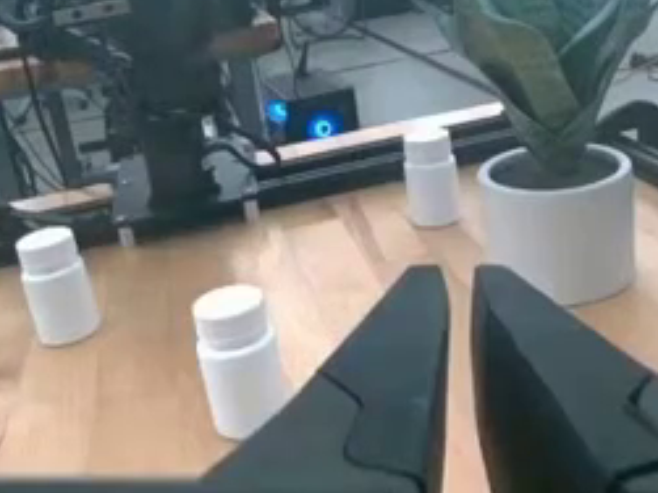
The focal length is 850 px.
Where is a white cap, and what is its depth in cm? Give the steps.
Position in the image: (232, 318)
Edge pixels: (195, 324), (264, 311)
Span in pixels = sqrt((264 - 195)^2 + (324 - 311)^2) = 70 px
Actual span: about 3.4 cm
Distance = focal length * actual span / span in pixels = 850 * 3.4 / 70 = 41.3 cm
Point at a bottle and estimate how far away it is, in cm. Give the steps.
Position in the image: (56, 274)
Edge pixels: (42, 229), (73, 342)
Span in pixels = sqrt((73 - 42)^2 + (342 - 229)^2) = 117 px
Actual span: about 7.7 cm
Distance = focal length * actual span / span in pixels = 850 * 7.7 / 117 = 55.9 cm
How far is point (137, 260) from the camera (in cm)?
67.4
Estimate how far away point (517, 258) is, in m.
0.517
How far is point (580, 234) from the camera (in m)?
0.499
